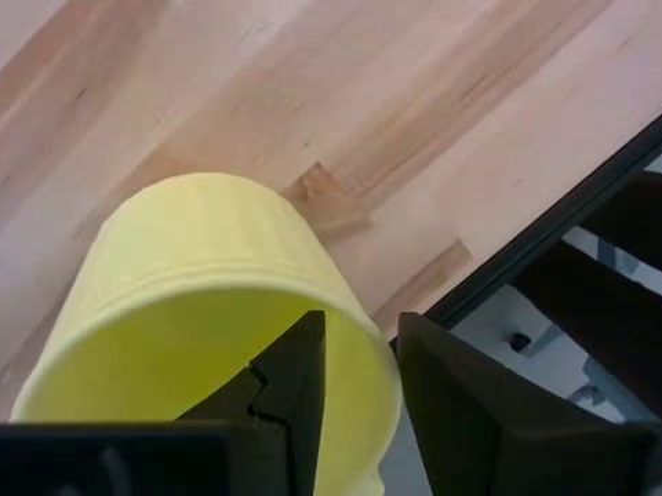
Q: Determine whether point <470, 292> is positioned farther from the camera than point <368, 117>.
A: Yes
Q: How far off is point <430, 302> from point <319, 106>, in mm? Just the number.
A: 115
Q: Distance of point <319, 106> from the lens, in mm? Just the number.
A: 165
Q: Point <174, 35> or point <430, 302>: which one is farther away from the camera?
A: point <430, 302>
